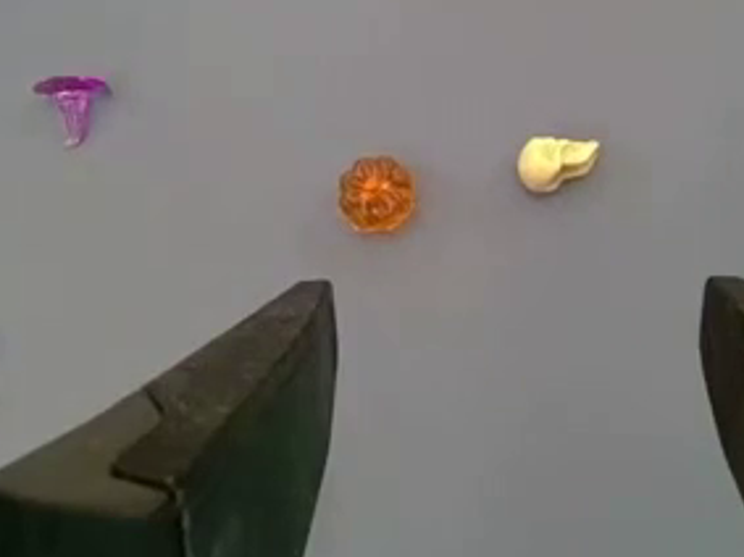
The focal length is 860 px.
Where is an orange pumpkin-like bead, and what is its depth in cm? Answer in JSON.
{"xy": [374, 187], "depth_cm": 25.8}
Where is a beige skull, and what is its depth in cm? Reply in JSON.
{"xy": [556, 161], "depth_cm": 25.3}
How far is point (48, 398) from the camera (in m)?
0.257
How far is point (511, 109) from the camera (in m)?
0.272
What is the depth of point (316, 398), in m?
0.094
